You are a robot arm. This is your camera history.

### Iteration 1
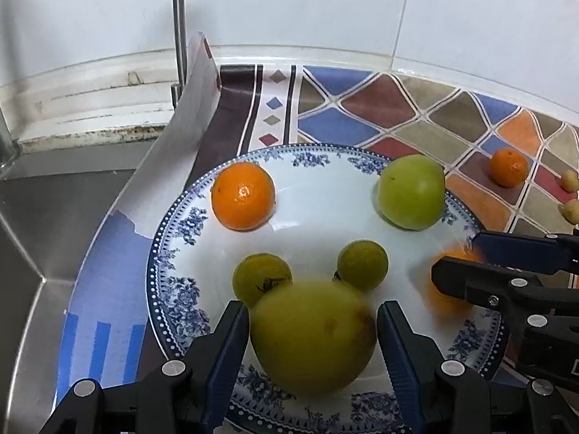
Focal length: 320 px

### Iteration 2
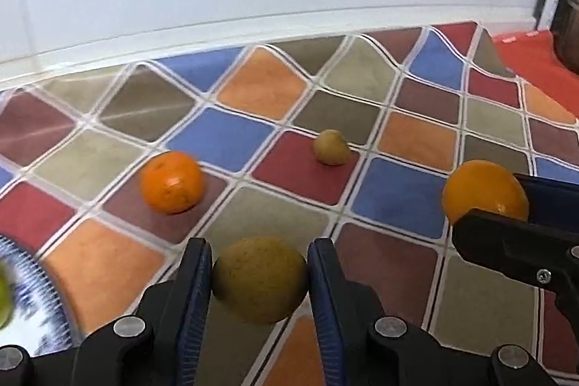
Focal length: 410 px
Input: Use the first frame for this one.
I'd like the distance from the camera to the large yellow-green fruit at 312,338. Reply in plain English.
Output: About 4.1 in from the camera.
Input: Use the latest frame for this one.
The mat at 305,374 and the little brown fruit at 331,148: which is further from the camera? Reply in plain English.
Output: The little brown fruit is the farther one.
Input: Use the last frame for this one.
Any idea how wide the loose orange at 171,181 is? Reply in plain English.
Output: 1.7 in, roughly.
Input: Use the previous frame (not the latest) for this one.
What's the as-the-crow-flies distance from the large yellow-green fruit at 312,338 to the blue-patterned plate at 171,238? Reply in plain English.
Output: I get 4.5 in.
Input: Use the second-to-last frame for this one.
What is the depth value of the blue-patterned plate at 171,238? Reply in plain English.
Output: 6.9 in or so.
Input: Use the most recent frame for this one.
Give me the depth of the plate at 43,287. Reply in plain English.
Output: The depth is 7.9 in.
